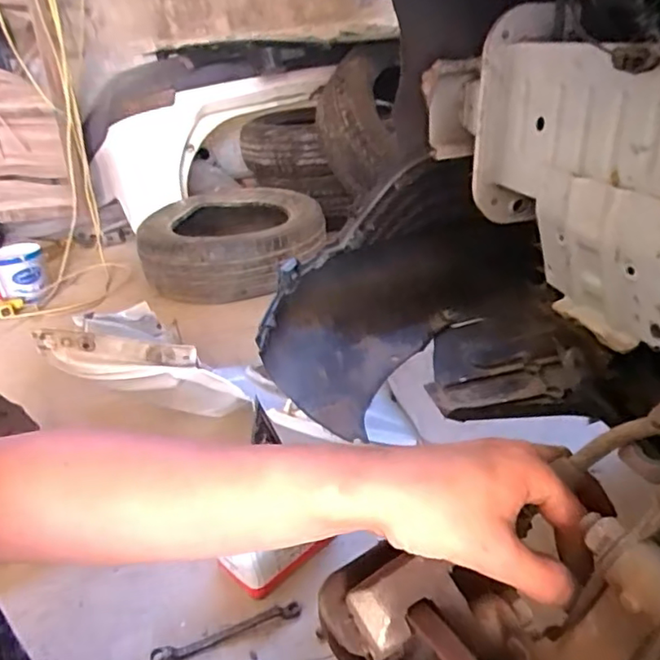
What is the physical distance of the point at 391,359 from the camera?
0.774 meters

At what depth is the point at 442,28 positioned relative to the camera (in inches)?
35.72

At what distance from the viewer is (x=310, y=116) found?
241.7cm

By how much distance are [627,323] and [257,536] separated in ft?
1.478

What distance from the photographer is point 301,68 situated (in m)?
2.057

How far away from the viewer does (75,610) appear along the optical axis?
2.670ft

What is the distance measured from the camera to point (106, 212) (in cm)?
253.6

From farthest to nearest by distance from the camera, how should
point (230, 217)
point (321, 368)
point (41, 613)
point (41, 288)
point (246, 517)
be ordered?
point (230, 217) → point (41, 288) → point (41, 613) → point (321, 368) → point (246, 517)

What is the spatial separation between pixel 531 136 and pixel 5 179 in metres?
1.935

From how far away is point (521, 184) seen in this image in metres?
0.712

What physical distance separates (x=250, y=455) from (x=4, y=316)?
1709 millimetres

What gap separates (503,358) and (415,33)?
1.716 feet

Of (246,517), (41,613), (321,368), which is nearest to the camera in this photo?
(246,517)

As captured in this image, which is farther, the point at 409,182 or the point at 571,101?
the point at 409,182

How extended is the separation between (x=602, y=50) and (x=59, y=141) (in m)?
1.981

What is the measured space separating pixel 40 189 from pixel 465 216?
1.768 m

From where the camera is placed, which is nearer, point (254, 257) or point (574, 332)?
point (574, 332)

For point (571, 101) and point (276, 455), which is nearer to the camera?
point (276, 455)

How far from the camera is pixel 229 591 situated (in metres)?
0.798

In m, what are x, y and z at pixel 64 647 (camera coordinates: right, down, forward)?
(-0.358, 0.428, 0.770)

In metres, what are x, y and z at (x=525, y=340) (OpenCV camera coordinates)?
(0.263, 0.014, 0.785)

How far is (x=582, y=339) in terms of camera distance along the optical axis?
0.623 metres

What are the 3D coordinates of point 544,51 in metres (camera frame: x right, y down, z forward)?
(0.229, -0.296, 0.628)
